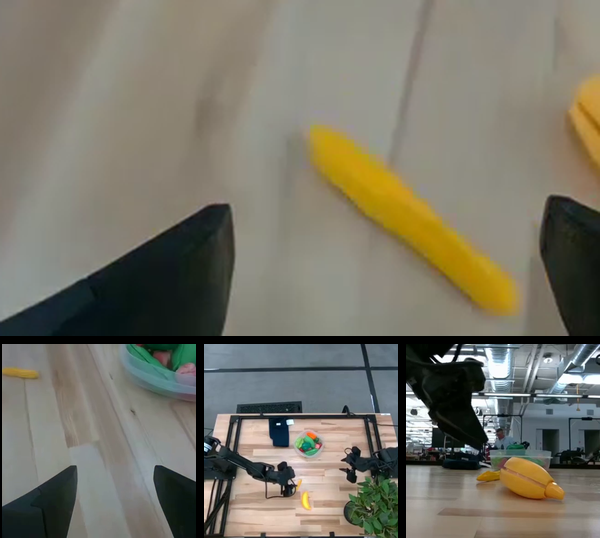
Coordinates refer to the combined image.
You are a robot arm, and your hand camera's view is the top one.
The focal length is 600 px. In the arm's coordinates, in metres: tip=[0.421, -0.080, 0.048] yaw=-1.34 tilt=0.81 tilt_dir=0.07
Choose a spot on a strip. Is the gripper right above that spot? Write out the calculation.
Strip: at (408, 222)
Going straight down, the gripper lands at: (340, 280)
Offset right in the image ≈ 0.016 m
Offset up in the image ≈ 0.013 m
Image right, in the arm's axes = (cos(yaw), sin(yaw)) = (cos(-1.34), sin(-1.34)) = (0.229, -0.973)
Image up, in the arm's axes = (-sin(yaw), cos(yaw)) = (0.973, 0.229)
Move = offset right * image right + offset up * image up = 0.016 * (0.229, -0.973) + 0.013 * (0.973, 0.229) = (0.016, -0.013) m
Target = tip + move = (0.421, -0.080) + (0.016, -0.013) = (0.437, -0.093) m
Distance to move = sqrt(0.016^2 + (-0.013)^2) = 0.021 m
Lined up (within 0.02 m)? 0.021 >= 0.02, so no
